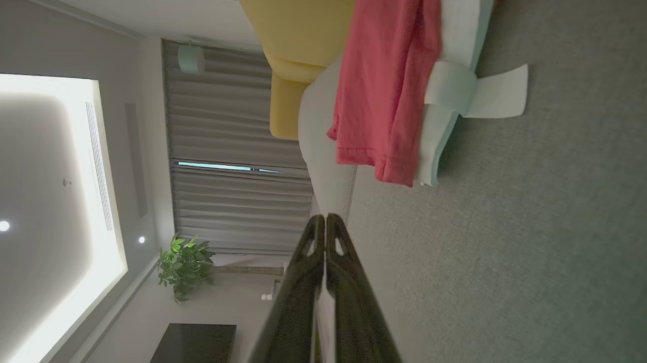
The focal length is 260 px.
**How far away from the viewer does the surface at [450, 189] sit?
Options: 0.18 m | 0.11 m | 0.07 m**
0.18 m

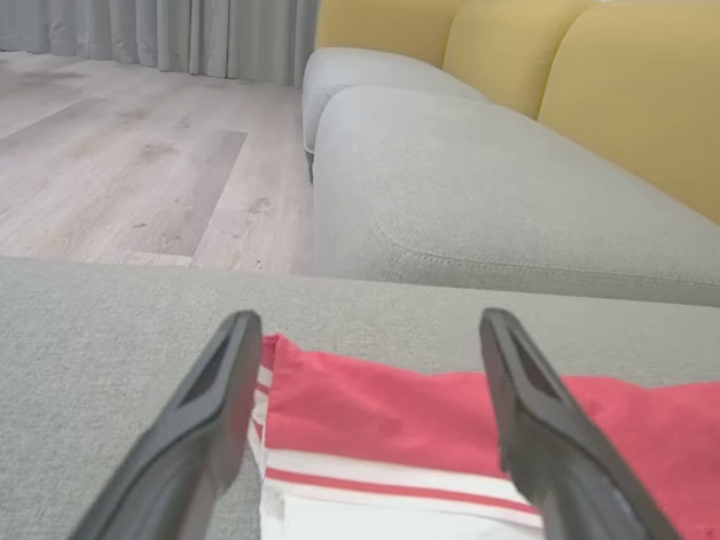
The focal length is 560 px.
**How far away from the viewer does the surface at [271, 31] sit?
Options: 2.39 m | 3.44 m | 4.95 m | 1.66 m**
3.44 m

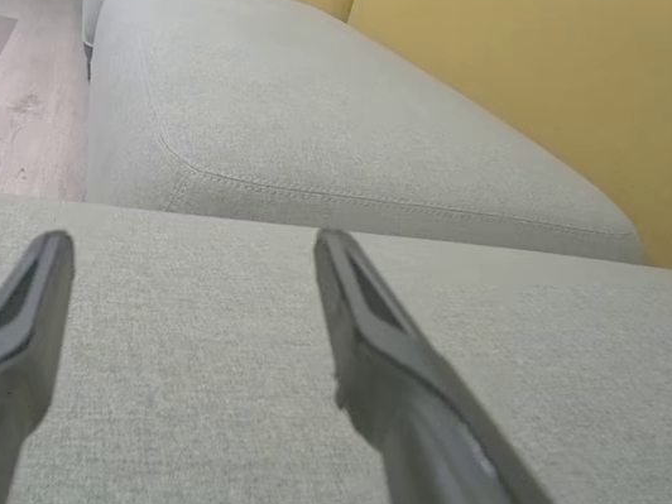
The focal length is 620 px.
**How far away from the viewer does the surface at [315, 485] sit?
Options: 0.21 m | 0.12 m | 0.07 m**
0.21 m

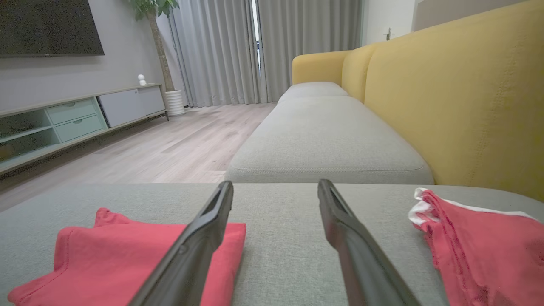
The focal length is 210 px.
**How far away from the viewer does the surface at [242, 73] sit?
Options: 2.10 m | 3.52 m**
3.52 m

